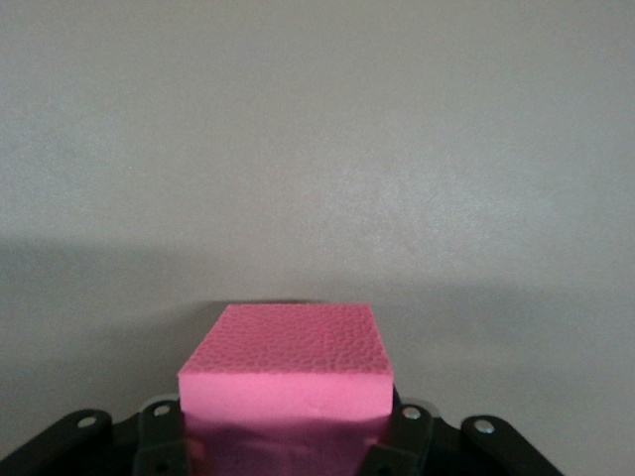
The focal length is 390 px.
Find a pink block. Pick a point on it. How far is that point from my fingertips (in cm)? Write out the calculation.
Where the fingertips would meet: at (296, 387), depth ≈ 16.4 cm
Pink block: at (285, 387), depth ≈ 11.0 cm
Forward = object depth − fingertip depth = 11.0 − 16.4 = -5.4 cm
Right of the fingertips ≈ 0.0 cm
Down from the fingertips ≈ -2.1 cm
Distance = √(forward² + right² + down²) = √((-5.4)² + 0.0² + (-2.1)²) = 5.8 cm
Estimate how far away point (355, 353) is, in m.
0.124
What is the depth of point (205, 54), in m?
0.179
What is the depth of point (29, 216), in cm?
16.6
